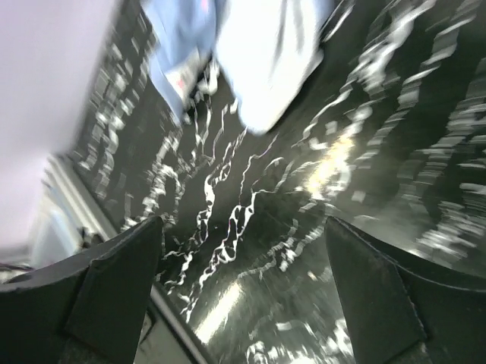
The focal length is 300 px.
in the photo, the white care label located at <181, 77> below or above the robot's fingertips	above
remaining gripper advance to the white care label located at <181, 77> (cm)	23.1
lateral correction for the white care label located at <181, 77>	left
